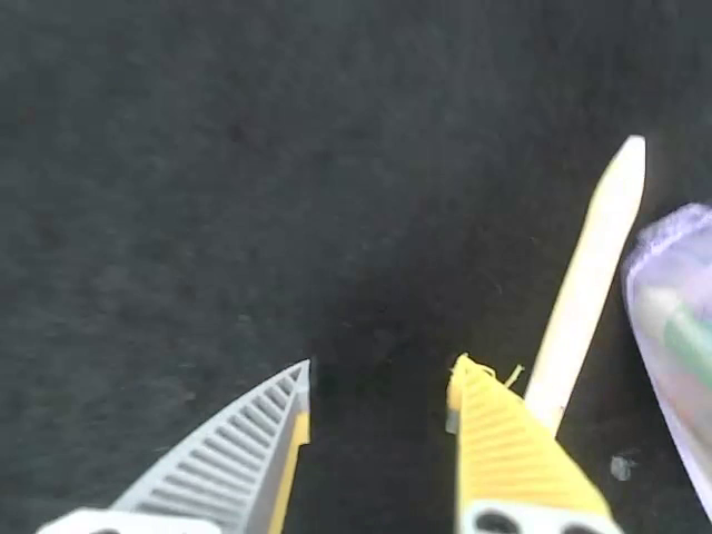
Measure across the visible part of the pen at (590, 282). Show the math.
Physical size ≈ 1.3 cm
Edge pixels: (567, 274), (609, 289)
Apparent size = √((609 − 567)² + (289 − 274)²) = 45 px
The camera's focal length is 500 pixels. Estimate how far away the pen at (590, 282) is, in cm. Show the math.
Distance from the camera = focal length × physical size ÷ apparent size = 500 × 1.3 ÷ 45 = 14.4 cm
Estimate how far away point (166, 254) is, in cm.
13.6
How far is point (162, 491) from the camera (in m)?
0.085
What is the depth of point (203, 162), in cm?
13.2
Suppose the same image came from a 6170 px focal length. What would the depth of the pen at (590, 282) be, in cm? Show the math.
Distance from the camera = focal length × physical size ÷ apparent size = 6170 × 1.3 ÷ 45 = 178.2 cm
